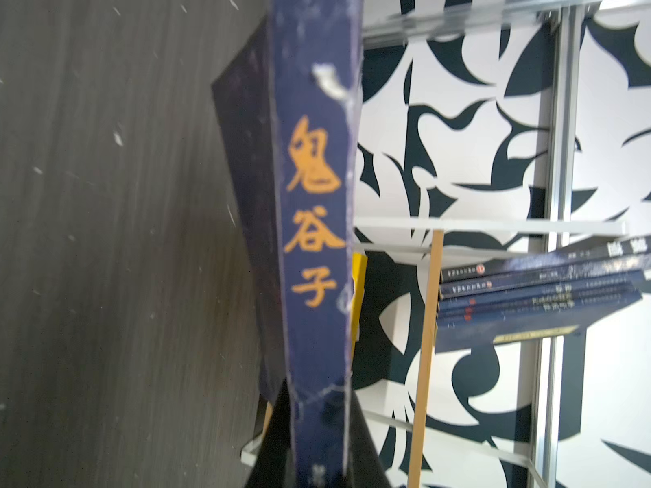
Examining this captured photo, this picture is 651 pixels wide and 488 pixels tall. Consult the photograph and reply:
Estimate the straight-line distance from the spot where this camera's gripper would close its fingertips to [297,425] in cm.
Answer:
3.8

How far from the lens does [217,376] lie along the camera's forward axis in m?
0.290

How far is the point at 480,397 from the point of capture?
508 mm

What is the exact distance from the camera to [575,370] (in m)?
0.460

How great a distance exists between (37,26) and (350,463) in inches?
9.06

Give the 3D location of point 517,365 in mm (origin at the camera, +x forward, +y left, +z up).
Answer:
(493, -351, -208)

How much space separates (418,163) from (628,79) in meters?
0.367

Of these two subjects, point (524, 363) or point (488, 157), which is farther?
point (488, 157)

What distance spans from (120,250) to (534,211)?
0.624 meters

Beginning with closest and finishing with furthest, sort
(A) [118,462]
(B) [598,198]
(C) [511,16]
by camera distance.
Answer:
(A) [118,462], (B) [598,198], (C) [511,16]

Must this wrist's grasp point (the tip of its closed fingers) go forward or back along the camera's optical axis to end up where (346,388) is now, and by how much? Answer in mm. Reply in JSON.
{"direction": "back", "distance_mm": 37}

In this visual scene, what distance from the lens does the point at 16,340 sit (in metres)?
0.142

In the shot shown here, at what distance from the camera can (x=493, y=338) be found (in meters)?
0.337

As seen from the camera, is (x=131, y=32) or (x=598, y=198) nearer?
(x=131, y=32)

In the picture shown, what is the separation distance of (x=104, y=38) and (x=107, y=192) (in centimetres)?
8.7

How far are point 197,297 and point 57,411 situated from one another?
0.112 m

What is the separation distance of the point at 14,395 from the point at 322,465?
18.1cm

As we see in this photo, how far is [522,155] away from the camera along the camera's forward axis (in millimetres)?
525

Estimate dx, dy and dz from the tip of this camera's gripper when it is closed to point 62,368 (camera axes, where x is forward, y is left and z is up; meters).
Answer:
(0.067, 0.153, -0.016)

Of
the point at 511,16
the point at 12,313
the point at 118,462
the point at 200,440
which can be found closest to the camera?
the point at 12,313

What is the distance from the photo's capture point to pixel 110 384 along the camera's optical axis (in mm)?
187

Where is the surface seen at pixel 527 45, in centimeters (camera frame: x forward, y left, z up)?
(54.2, -40.2, 37.0)

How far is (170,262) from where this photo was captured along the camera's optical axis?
0.224 meters

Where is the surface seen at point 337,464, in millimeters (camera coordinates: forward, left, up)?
(61, -3, -46)

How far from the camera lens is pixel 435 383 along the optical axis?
536 millimetres

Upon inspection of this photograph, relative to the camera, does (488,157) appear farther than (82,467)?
Yes

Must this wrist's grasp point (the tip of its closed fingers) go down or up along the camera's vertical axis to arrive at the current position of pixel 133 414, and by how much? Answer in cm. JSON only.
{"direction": "down", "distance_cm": 6.8}
